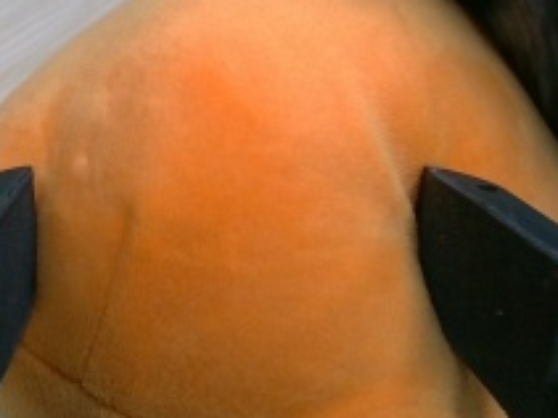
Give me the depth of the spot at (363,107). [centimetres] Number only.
9.1

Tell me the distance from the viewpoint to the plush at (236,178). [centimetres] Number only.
8.3

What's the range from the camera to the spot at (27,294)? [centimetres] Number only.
8.3

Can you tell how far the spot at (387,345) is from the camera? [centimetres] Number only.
8.6

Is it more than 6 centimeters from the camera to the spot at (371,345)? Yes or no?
Yes

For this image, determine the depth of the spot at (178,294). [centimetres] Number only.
8.1

